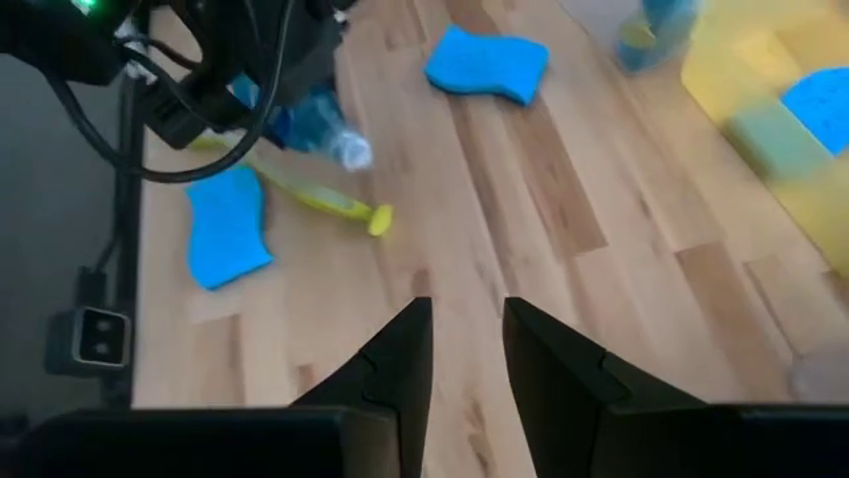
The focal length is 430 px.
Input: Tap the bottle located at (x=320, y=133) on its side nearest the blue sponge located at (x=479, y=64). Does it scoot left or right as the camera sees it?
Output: left
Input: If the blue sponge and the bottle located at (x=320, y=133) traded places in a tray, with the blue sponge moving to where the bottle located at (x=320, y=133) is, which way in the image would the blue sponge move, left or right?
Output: left
